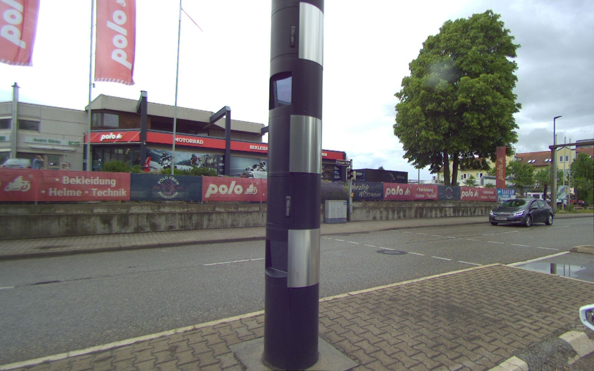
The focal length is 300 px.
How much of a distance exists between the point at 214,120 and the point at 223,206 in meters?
24.6

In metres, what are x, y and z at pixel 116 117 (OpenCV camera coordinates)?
(-17.77, -6.57, 29.68)

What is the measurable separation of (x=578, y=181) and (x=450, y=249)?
129 feet

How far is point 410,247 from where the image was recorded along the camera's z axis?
8258 millimetres

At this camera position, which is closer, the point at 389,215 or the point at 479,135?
the point at 389,215

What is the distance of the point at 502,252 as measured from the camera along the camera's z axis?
7.55 metres

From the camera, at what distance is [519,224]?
15.3 m

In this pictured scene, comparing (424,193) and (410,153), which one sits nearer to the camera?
(424,193)

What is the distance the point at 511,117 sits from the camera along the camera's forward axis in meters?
29.5

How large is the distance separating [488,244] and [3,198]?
1452 cm

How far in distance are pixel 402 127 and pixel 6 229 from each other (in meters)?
29.6

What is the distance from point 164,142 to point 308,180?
87.9 feet

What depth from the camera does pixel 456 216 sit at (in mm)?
18863

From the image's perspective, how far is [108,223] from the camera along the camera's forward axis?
400 inches

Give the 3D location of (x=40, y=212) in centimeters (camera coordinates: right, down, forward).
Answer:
(-783, 72, 924)

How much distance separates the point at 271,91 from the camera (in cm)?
251

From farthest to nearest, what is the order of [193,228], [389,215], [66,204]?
1. [389,215]
2. [193,228]
3. [66,204]

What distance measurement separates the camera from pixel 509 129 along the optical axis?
28337 mm

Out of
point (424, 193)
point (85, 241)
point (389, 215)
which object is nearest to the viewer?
point (85, 241)

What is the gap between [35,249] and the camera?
295 inches

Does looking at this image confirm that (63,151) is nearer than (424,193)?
No

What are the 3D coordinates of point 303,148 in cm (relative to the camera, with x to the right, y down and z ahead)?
(3, -29, 232)

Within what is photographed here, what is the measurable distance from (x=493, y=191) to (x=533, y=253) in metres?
19.0
